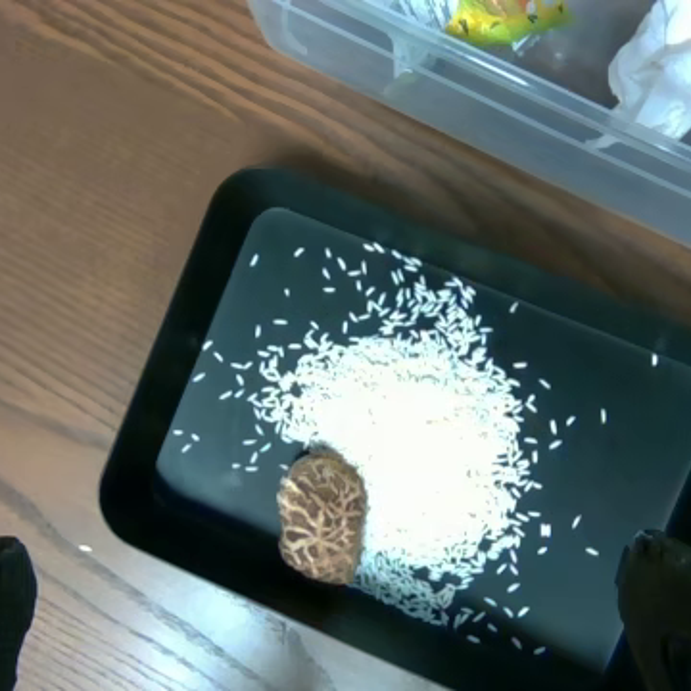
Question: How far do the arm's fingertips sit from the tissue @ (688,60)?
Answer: ~29.1 cm

